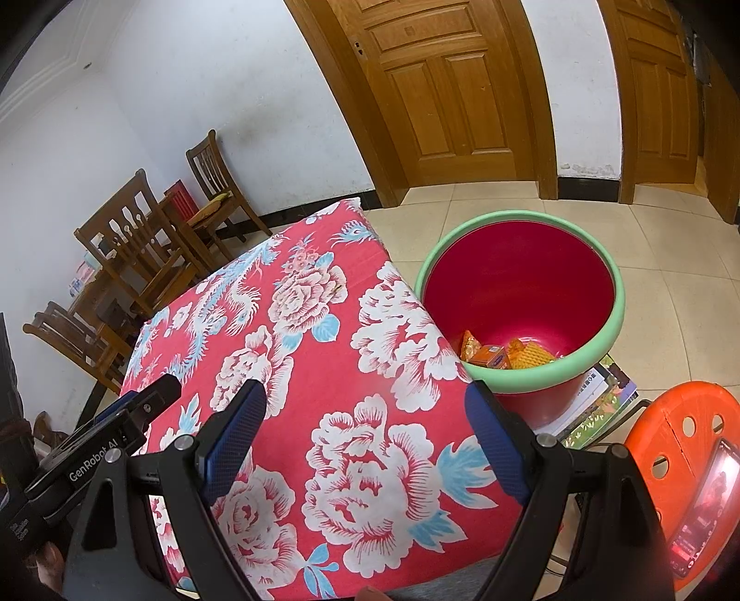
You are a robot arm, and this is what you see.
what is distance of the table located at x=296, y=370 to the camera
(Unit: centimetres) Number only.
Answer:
27.2
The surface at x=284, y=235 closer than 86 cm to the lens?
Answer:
Yes.
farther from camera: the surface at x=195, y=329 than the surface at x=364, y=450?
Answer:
Yes.
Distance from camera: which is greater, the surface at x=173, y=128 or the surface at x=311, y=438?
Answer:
surface at x=173, y=128
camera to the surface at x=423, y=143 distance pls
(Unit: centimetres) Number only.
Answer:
139.2
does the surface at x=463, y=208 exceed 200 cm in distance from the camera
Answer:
No.
